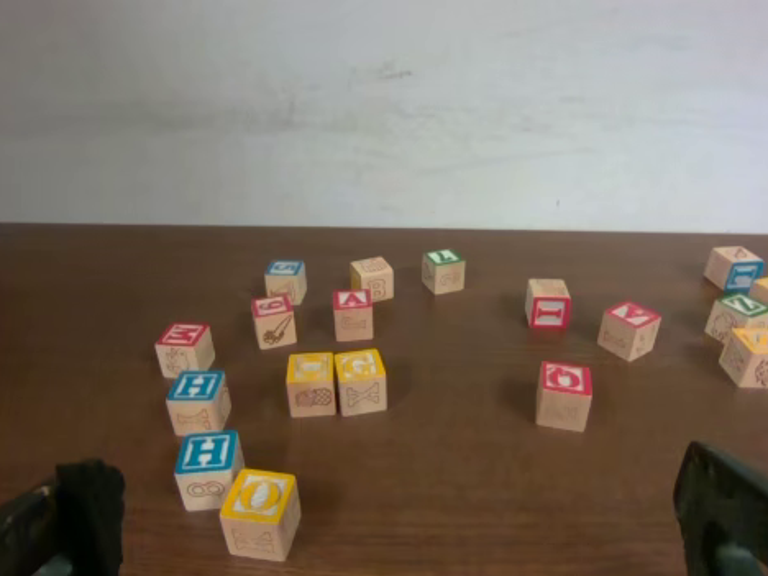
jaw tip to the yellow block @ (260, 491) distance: 19.4 cm.
